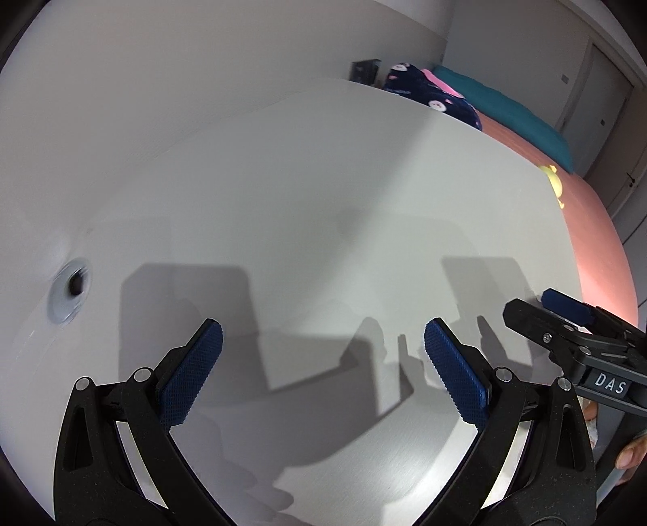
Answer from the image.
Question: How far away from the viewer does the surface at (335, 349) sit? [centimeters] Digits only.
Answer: 14.0

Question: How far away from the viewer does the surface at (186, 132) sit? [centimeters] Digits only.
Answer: 22.3

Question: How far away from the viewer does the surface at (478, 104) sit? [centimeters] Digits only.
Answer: 127.8

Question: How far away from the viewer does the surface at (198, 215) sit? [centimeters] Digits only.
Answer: 18.5

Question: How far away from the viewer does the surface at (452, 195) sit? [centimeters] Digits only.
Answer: 23.4

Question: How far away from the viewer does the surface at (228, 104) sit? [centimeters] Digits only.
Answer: 25.2

